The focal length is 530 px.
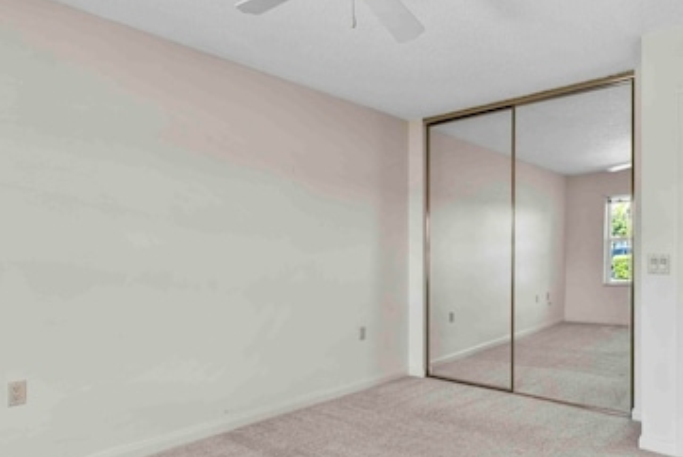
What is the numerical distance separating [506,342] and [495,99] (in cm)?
205

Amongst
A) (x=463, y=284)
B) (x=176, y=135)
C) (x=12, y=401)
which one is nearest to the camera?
(x=12, y=401)

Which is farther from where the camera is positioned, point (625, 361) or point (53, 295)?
point (625, 361)

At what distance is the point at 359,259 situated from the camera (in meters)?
4.42

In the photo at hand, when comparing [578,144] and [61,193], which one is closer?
[61,193]

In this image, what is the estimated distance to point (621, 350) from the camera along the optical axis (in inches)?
147

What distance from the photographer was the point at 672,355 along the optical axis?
2.78 metres

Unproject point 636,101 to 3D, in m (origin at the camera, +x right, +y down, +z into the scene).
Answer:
(1.96, -0.84, 3.39)

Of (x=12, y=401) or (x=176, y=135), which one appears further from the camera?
(x=176, y=135)

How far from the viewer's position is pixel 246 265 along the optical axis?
361cm

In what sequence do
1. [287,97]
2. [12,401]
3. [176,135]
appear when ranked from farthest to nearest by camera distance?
[287,97] → [176,135] → [12,401]

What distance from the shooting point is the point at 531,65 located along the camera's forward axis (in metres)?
3.45

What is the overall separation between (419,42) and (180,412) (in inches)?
103

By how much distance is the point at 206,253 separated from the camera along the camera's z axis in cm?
340

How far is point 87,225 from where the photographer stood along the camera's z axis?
2905mm

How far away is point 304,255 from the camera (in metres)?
3.99

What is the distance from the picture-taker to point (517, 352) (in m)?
4.52

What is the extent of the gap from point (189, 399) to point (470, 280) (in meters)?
2.62

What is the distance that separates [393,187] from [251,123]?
158 cm

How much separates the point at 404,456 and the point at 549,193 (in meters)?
2.72

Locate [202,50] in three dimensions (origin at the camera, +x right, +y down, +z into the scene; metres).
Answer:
(-0.84, -1.10, 3.41)

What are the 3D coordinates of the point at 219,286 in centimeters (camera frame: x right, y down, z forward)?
(-77, 37, 345)

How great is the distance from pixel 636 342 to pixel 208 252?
287 cm
